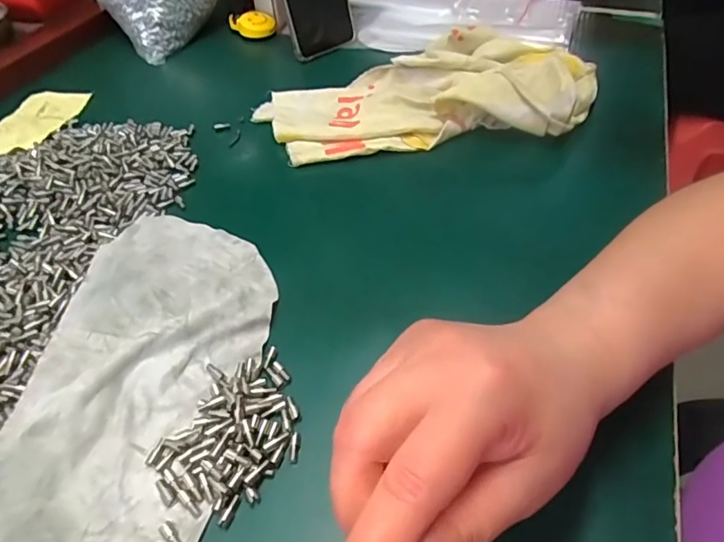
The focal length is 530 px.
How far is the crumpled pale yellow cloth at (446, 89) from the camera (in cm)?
48.0
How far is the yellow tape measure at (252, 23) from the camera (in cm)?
62.0
